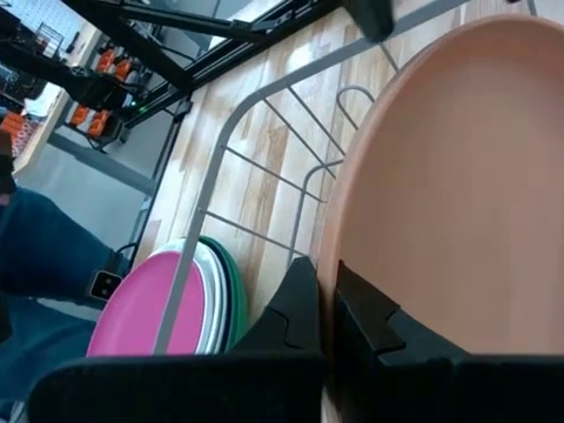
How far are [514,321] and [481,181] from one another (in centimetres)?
5.9

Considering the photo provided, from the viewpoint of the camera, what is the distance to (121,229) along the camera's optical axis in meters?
2.866

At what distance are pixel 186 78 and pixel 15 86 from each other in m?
1.517

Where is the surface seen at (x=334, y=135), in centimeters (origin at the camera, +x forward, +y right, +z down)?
(44.6, 6.1, -8.9)

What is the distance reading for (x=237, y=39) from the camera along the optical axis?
2.136 feet

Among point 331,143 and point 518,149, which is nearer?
point 518,149

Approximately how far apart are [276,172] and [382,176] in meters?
0.372

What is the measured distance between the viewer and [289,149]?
491mm

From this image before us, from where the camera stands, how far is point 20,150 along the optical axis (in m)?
1.660

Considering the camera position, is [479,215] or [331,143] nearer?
[479,215]

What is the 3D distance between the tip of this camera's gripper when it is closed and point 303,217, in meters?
0.314

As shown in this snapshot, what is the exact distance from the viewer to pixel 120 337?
1.509ft

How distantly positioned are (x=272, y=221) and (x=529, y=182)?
0.321m

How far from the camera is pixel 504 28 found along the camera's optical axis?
13.5cm

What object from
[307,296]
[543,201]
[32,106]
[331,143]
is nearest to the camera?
[307,296]

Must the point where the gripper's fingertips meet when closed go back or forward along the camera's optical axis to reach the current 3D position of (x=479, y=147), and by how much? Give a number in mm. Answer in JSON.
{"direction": "forward", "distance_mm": 37}

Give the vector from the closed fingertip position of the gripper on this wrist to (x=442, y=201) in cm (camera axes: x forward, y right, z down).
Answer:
(3.1, 4.7, -2.3)

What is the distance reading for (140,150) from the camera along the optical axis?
10.822ft

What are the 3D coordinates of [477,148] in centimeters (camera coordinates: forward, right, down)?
(14.6, 7.6, -2.4)

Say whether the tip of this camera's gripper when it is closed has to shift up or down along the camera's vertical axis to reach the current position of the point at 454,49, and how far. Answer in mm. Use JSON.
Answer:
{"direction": "up", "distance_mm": 75}

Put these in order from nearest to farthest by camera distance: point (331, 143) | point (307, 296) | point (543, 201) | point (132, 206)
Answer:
1. point (307, 296)
2. point (543, 201)
3. point (331, 143)
4. point (132, 206)

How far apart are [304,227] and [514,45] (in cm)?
29.3

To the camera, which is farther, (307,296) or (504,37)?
(504,37)

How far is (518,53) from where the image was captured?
14.2cm

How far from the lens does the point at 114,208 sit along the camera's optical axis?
10.034 ft

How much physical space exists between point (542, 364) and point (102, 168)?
2356mm

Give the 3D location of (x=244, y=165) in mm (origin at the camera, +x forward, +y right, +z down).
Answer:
(547, -53, -67)
